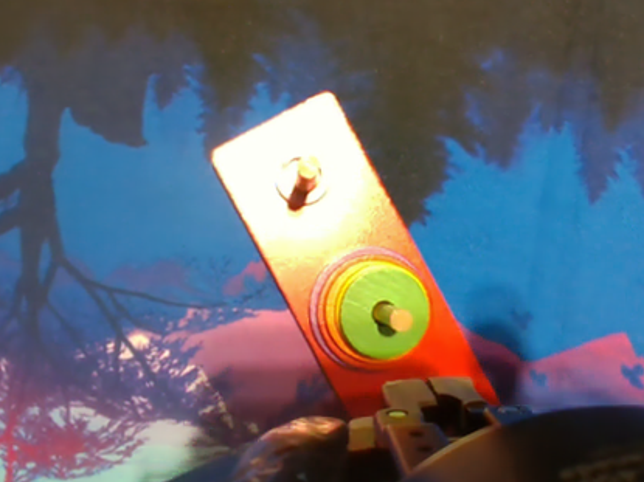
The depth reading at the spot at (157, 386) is 11.7in.
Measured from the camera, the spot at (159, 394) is 11.7in away.
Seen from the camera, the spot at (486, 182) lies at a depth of 12.3in.
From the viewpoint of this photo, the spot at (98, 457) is 11.6in away.
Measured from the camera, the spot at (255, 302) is 11.9in away.
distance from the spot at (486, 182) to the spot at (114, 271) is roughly 6.6in
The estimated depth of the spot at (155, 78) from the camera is 11.8in.
